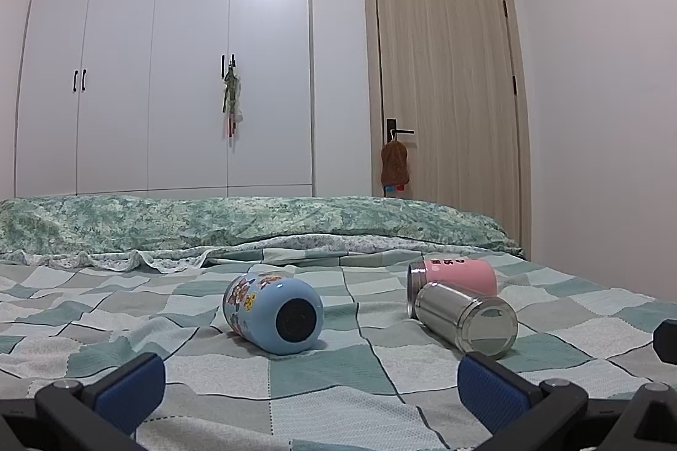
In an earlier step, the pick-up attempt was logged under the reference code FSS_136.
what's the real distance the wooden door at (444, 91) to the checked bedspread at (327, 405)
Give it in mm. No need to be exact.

2325 millimeters

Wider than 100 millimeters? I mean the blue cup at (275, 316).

no

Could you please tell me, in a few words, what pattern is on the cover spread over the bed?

Checked, in green, grey and white

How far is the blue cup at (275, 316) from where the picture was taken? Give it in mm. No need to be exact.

446 millimeters

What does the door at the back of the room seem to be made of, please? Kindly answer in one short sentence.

The door seems to be made of light wood.

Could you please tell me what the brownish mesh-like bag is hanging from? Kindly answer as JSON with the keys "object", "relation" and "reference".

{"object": "brownish mesh-like bag", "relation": "hanging from", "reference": "door handle"}

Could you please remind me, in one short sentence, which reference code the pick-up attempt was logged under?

The pick-up attempt was logged under the reference code FSS_136.

